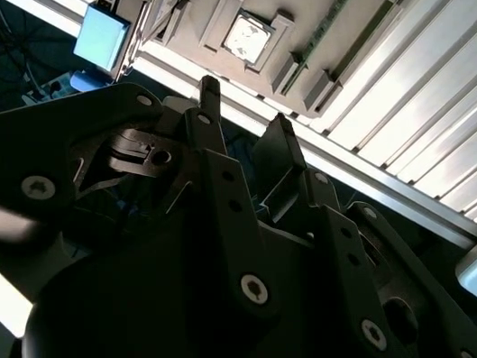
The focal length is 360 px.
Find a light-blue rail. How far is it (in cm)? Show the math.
Position in the image: (101, 37)
Edges: (80, 29), (121, 46)
Apparent size = √((121 - 80)² + (46 - 29)²) = 44 px
Physical size ≈ 2.1 cm
Depth = focal length · physical size / apparent size = 360 · 2.1 / 44 = 17.2 cm
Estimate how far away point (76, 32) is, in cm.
33.2
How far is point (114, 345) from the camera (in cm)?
5.4
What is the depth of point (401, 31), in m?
0.310
